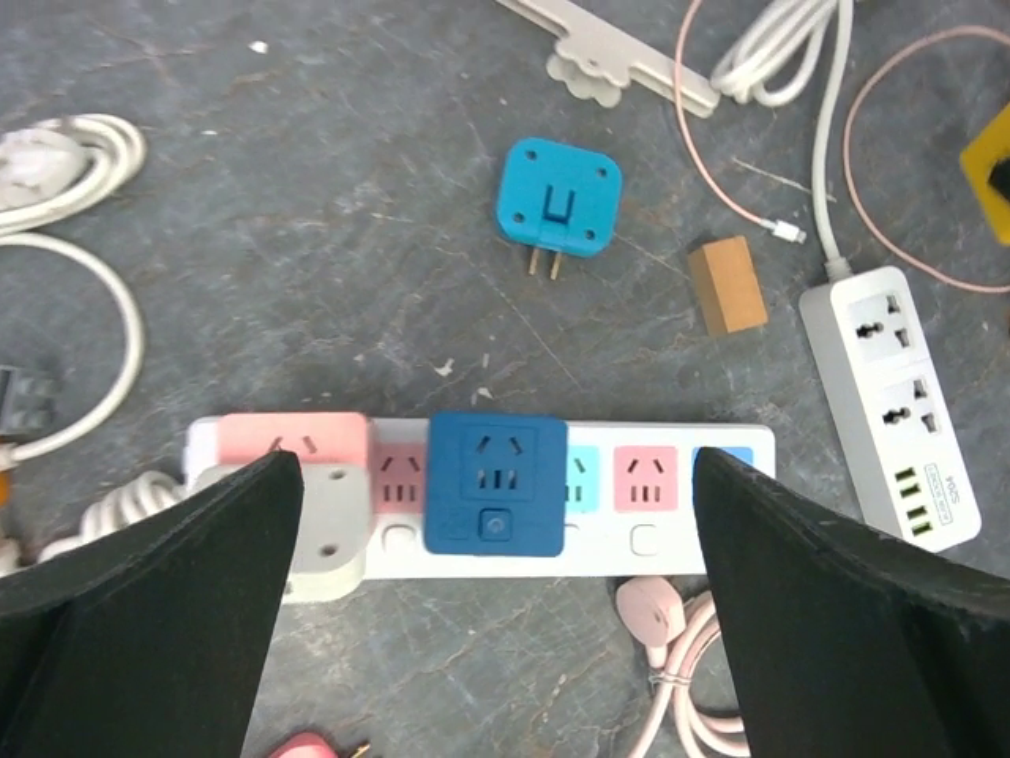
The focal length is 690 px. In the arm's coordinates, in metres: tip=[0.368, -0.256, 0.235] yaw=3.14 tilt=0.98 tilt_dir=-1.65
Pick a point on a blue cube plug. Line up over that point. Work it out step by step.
Blue cube plug: at (497, 514)
Spot straight below the gripper: (460, 457)
Offset right in the picture ≈ 0.015 m
Offset up in the picture ≈ -0.024 m
Picture right, in the arm's axes = (cos(yaw), sin(yaw)) = (cos(3.14), sin(3.14)) = (-1.000, 0.002)
Picture up, in the arm's axes = (-sin(yaw), cos(yaw)) = (-0.002, -1.000)
Move = offset right × picture right + offset up × picture up = 0.015 × (-1.000, 0.002) + (-0.024) × (-0.002, -1.000) = (-0.015, 0.024) m
Goal = tip + move = (0.368, -0.256) + (-0.015, 0.024) = (0.353, -0.232) m
Distance to move = √((-0.015)² + 0.024²) = 0.028 m
Already lined up (within 0.02 m)? 0.028 ≥ 0.02, so no
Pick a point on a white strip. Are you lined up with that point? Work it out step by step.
White strip: at (889, 403)
Spot straight below the gripper: (460, 457)
Offset right in the picture ≈ 0.238 m
Offset up in the picture ≈ 0.025 m
Picture right, in the arm's axes = (cos(yaw), sin(yaw)) = (cos(3.14), sin(3.14)) = (-1.000, 0.002)
Picture up, in the arm's axes = (-sin(yaw), cos(yaw)) = (-0.002, -1.000)
Move = offset right × picture right + offset up × picture up = 0.238 × (-1.000, 0.002) + 0.025 × (-0.002, -1.000) = (-0.238, -0.025) m
Goal = tip + move = (0.368, -0.256) + (-0.238, -0.025) = (0.130, -0.281) m
Distance to move = √((-0.238)² + (-0.025)²) = 0.239 m
Lined up (within 0.02 m)? 0.239 ≥ 0.02, so no
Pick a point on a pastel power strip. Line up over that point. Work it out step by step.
Pastel power strip: at (597, 550)
Spot straight below the gripper: (460, 457)
Offset right in the picture ≈ 0.073 m
Offset up in the picture ≈ -0.049 m
Picture right, in the arm's axes = (cos(yaw), sin(yaw)) = (cos(3.14), sin(3.14)) = (-1.000, 0.002)
Picture up, in the arm's axes = (-sin(yaw), cos(yaw)) = (-0.002, -1.000)
Move = offset right × picture right + offset up × picture up = 0.073 × (-1.000, 0.002) + (-0.049) × (-0.002, -1.000) = (-0.073, 0.049) m
Goal = tip + move = (0.368, -0.256) + (-0.073, 0.049) = (0.295, -0.207) m
Distance to move = √((-0.073)² + 0.049²) = 0.088 m
Already lined up (within 0.02 m)? 0.088 ≥ 0.02, so no
